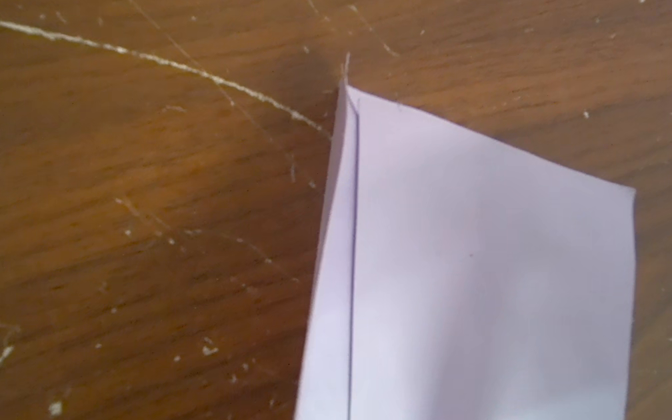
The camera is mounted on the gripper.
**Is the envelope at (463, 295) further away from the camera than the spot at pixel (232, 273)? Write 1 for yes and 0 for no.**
1

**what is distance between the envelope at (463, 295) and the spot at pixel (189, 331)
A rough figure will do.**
approximately 8 cm

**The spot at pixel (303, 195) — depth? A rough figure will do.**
approximately 11 cm

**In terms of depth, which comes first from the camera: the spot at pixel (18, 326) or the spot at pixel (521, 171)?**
the spot at pixel (18, 326)

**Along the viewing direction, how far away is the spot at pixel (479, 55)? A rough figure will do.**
approximately 15 cm

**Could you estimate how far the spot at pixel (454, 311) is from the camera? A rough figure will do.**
approximately 13 cm

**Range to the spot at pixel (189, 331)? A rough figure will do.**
approximately 9 cm

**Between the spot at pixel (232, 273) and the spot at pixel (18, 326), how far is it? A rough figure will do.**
approximately 4 cm

